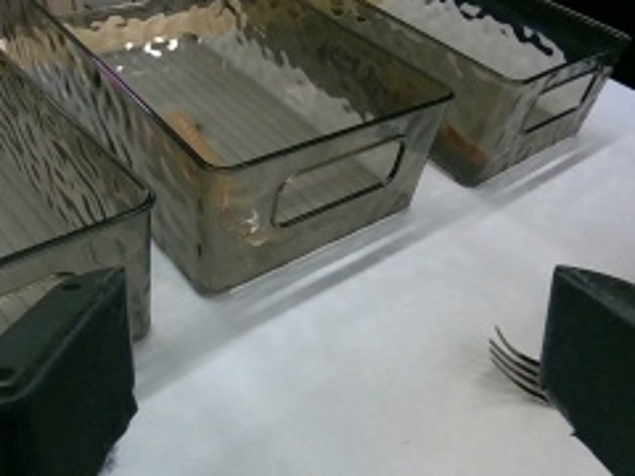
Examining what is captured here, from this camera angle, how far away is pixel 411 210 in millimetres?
353

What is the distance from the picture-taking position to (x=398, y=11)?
21.74 inches

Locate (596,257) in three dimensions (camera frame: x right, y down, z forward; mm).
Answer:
(167, 12, 350)

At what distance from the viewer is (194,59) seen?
1.464 feet

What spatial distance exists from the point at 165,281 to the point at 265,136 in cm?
14.4

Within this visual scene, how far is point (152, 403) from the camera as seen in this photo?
0.744 ft

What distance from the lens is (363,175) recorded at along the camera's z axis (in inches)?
14.41

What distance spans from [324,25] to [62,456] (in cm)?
33.2

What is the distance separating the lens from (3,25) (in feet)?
1.182

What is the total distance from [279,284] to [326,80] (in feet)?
0.504

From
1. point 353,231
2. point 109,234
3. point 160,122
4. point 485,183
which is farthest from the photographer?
point 485,183

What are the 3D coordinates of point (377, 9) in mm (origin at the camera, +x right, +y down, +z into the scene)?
(38, -149, 382)

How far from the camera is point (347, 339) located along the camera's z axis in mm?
269

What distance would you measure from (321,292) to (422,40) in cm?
17.7

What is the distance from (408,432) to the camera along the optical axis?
0.238 m

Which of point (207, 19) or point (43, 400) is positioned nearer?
point (43, 400)

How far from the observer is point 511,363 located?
274mm

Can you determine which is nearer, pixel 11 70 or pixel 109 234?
pixel 109 234

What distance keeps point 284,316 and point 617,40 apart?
321 millimetres

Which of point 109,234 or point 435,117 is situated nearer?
point 109,234

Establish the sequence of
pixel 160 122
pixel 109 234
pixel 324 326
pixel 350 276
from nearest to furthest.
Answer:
pixel 109 234
pixel 160 122
pixel 324 326
pixel 350 276

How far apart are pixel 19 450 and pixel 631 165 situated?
472 millimetres

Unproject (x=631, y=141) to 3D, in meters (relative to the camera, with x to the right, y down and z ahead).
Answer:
(0.250, -0.077, 0.471)
